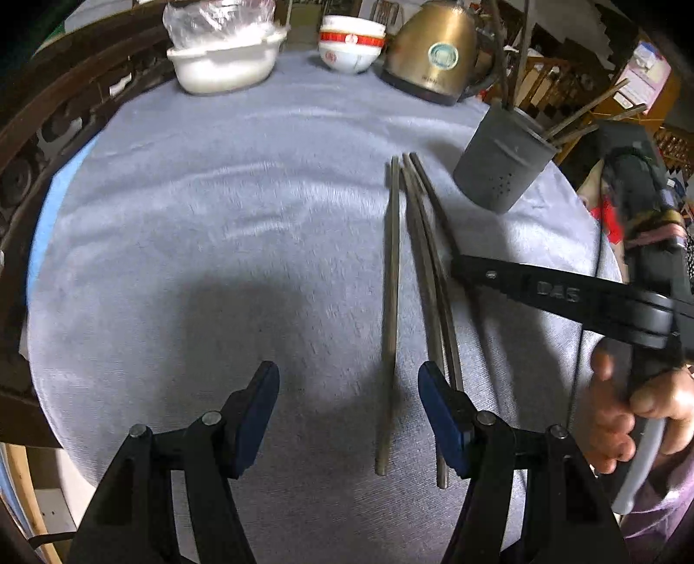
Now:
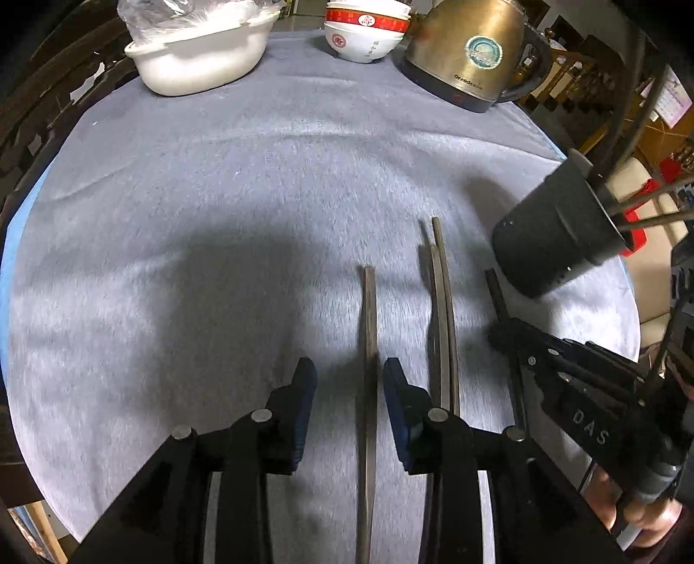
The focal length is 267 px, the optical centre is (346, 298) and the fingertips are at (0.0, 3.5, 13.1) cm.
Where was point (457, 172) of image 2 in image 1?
[424, 139]
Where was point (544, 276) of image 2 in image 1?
[495, 186]
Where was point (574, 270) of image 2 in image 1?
[517, 175]
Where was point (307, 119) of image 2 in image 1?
[309, 108]
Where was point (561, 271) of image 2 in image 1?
[506, 178]
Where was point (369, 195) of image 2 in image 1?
[356, 148]
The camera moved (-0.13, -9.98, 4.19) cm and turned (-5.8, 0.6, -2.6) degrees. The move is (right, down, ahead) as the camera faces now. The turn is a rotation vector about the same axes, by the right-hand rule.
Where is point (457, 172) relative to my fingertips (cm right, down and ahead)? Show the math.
In image 1: (424, 139)
Lens distortion: too large to triangulate
Depth ≈ 21.4 cm
Right of the camera ≈ 10.4 cm
Down from the camera ≈ -11.7 cm
From the fingertips = (right, down, depth) − fingertips = (10.4, -11.7, 21.4) − (0.0, 3.5, 13.1) = (10.4, -15.2, 8.3) cm
Between the fingers? no
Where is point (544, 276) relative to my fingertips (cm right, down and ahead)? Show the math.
In image 1: (495, 186)
Lens distortion: too large to triangulate
Depth ≈ 15.5 cm
Right of the camera ≈ 14.5 cm
Down from the camera ≈ -1.6 cm
From the fingertips = (right, down, depth) − fingertips = (14.5, -1.6, 15.5) − (0.0, 3.5, 13.1) = (14.5, -5.1, 2.4) cm
Between the fingers? no
